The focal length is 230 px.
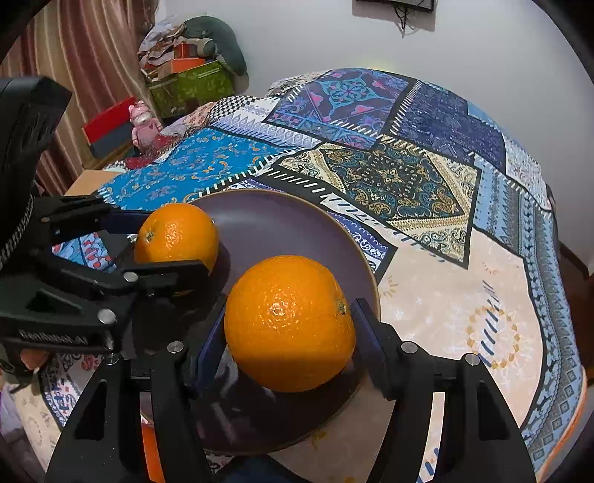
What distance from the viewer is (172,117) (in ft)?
3.91

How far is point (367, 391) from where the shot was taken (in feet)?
0.37

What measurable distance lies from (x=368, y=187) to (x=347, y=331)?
0.645 feet

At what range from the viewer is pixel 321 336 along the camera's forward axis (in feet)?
0.28

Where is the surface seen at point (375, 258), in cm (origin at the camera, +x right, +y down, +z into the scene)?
(7.0, 0.9, 17.8)

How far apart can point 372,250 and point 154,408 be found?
0.18 meters

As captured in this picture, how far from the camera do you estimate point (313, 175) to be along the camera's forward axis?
9.59 inches

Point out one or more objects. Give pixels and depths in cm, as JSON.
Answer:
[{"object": "patchwork cloth", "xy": [408, 167], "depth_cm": 27.0}]

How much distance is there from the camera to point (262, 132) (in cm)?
35.4

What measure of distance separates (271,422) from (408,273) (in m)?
0.14

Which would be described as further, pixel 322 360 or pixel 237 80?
pixel 237 80

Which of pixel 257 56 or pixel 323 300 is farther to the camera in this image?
pixel 257 56

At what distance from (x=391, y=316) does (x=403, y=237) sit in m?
0.09

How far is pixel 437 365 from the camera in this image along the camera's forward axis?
2.50 inches

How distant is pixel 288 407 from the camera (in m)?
0.11

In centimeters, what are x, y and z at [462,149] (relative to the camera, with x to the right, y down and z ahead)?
(26.2, -14.9, 25.4)

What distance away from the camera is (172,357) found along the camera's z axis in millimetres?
66

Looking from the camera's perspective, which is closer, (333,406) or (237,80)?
(333,406)
